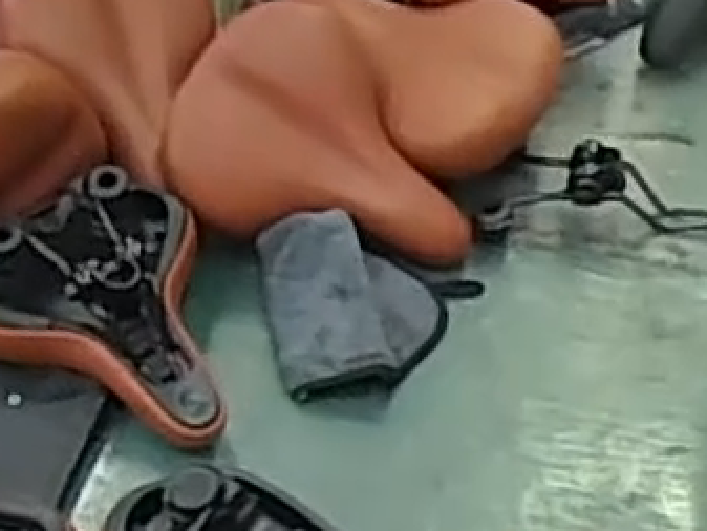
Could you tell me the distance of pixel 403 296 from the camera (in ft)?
3.510

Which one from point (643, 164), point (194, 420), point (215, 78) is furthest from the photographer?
point (643, 164)

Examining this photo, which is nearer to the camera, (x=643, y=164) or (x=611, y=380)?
(x=611, y=380)

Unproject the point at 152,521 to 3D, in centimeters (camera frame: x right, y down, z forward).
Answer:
(-12.7, 16.1, 86.8)

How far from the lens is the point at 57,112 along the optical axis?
1.066 m

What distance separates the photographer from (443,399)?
39.83 inches

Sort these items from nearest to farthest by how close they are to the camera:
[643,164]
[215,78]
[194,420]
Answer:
[194,420], [215,78], [643,164]

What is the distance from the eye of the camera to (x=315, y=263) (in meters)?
1.061

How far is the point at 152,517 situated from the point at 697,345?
0.434m

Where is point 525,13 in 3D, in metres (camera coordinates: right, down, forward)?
(0.148, -0.217, 1.200)

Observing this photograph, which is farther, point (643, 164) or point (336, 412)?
point (643, 164)

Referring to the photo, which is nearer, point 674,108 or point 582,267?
point 582,267

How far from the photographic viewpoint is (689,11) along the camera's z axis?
1321mm

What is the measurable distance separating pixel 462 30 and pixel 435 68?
0.161ft

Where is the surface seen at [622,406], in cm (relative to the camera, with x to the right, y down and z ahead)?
(19.5, 10.2, 100.4)

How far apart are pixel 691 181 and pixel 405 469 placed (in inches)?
15.34

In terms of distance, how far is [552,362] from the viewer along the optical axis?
1.034 m

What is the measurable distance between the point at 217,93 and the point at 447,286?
234 mm

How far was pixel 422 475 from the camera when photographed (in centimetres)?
96.1

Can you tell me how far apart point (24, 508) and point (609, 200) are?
53.9cm

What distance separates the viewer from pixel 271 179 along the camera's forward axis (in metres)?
1.075

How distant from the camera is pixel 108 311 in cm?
100.1

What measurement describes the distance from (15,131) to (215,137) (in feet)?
0.495
